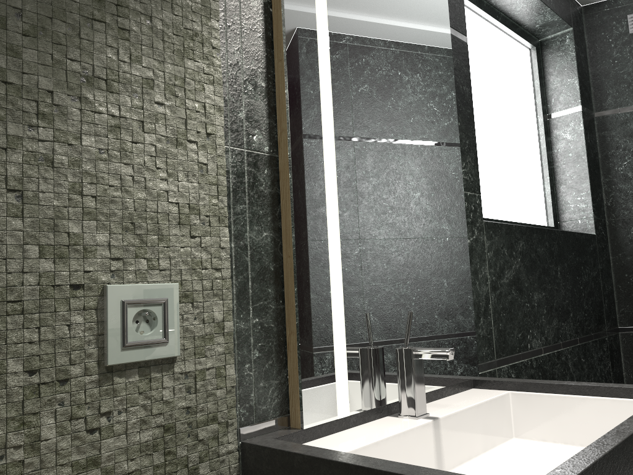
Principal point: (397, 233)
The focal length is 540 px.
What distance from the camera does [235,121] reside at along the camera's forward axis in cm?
112

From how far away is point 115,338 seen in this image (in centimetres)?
87

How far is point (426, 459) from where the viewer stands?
3.89 feet

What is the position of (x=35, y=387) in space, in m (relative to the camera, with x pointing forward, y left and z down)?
(0.79, 0.53, 0.23)

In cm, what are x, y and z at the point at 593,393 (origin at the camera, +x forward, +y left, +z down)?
(135, -49, 40)

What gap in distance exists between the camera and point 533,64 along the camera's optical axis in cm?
285

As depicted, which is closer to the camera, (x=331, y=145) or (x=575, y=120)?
(x=331, y=145)

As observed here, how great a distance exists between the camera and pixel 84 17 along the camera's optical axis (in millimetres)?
912

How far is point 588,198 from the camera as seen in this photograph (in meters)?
2.68

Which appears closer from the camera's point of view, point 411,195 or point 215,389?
point 215,389

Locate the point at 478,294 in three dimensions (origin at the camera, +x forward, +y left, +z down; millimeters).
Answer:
(1753, -261, 197)

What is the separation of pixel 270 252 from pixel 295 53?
449mm

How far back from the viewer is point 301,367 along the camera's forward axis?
1110mm

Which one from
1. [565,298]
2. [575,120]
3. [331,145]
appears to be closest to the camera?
[331,145]

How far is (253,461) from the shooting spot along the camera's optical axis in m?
1.00

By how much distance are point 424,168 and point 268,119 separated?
19.8 inches

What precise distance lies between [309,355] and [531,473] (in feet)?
1.83

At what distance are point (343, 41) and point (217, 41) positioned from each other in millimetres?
339

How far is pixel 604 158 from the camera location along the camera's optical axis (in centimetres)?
282

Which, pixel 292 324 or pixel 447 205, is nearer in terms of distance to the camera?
pixel 292 324

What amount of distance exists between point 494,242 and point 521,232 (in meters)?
0.22

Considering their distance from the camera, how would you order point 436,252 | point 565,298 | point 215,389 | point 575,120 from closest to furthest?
point 215,389, point 436,252, point 565,298, point 575,120

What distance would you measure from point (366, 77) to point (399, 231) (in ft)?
1.33
